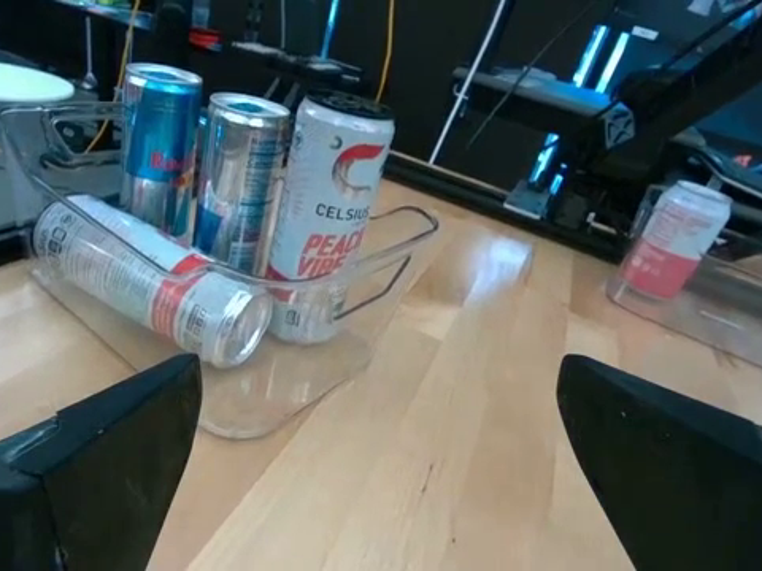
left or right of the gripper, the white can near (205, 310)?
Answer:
left
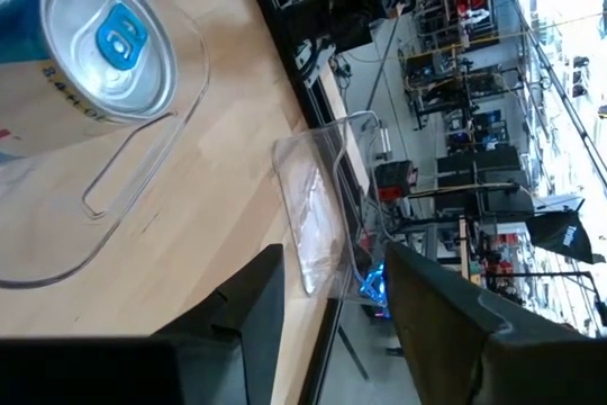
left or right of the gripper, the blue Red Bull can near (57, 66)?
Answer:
left
